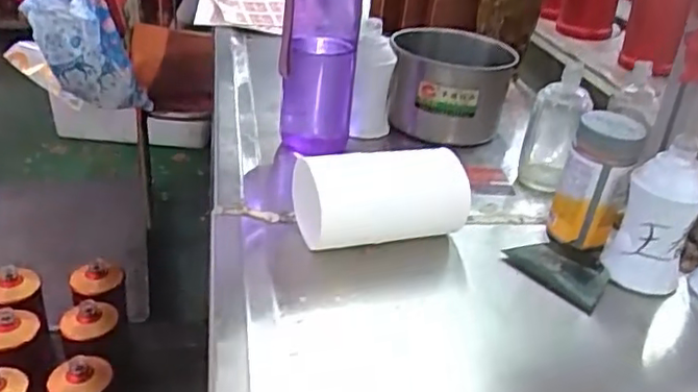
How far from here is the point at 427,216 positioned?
0.524 m

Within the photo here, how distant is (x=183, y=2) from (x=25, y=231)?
4.227 feet

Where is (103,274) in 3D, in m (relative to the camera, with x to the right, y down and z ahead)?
(-0.414, 0.133, 1.132)

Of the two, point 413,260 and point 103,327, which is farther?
point 103,327

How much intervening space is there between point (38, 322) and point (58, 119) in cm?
136.9

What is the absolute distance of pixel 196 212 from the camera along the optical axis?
189.5 centimetres

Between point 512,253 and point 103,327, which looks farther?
point 103,327

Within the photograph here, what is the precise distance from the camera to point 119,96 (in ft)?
4.427

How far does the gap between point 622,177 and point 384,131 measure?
10.52 inches

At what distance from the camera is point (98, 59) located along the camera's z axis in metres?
1.289

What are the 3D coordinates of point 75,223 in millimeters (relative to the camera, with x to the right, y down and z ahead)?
(-587, 59, 1440)

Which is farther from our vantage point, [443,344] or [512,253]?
[443,344]

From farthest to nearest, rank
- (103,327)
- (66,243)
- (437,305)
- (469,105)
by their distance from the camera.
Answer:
(66,243), (103,327), (469,105), (437,305)

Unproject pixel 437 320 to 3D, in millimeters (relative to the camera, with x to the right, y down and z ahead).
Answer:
(77, 109, 589)

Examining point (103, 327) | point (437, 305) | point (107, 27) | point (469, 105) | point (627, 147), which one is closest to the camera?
point (627, 147)

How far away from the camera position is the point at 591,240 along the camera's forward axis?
564 millimetres

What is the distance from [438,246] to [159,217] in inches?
57.96

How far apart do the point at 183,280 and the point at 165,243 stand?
0.385 feet

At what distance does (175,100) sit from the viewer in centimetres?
145.5

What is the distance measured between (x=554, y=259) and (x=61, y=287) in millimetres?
1150

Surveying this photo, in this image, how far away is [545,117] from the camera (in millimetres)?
642

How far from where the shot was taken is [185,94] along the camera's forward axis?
1.412 meters

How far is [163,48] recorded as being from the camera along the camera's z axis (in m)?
1.507
